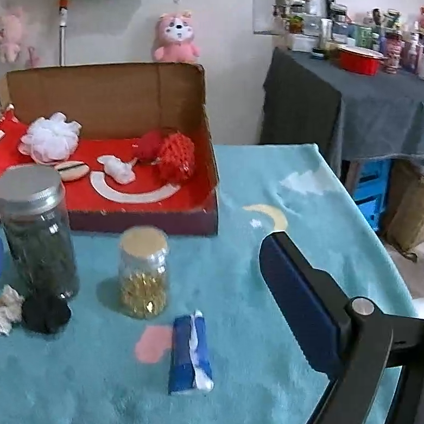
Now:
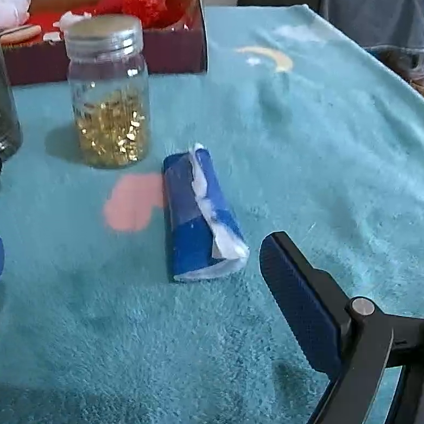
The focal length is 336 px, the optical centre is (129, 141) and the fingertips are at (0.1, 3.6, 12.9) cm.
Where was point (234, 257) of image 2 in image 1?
[204, 388]
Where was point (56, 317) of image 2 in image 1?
[102, 407]
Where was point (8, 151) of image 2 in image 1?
[71, 295]
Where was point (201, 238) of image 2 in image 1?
[188, 375]
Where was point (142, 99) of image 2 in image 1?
[164, 278]
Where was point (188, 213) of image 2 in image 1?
[184, 359]
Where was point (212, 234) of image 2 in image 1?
[194, 374]
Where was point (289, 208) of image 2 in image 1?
[248, 357]
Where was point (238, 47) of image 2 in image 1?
[246, 205]
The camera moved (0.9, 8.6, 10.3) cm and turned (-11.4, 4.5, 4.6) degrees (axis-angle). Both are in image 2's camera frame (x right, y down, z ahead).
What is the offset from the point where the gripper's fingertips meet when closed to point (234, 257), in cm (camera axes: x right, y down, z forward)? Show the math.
Match in image 1: (204, 388)
Lens distortion: too large to triangulate
Depth by eye ≈ 11.9 cm
Right of the camera ≈ 4.0 cm
Down from the camera ≈ 4.4 cm
From the fingertips = (right, down, depth) - fingertips = (4.0, 4.4, 11.9) - (0.1, 3.6, 12.9) = (3.9, 0.8, -1.0) cm
If I closed now, would that point be between the fingertips? maybe
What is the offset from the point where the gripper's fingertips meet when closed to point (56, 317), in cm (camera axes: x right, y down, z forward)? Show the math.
Match in image 1: (102, 407)
Lens distortion: too large to triangulate
Depth by eye ≈ 12.0 cm
Right of the camera ≈ -3.0 cm
Down from the camera ≈ 7.1 cm
From the fingertips = (right, down, depth) - fingertips = (-3.0, 7.1, 12.0) - (0.1, 3.6, 12.9) = (-3.1, 3.5, -0.9) cm
If I closed now, would that point be between the fingertips? no
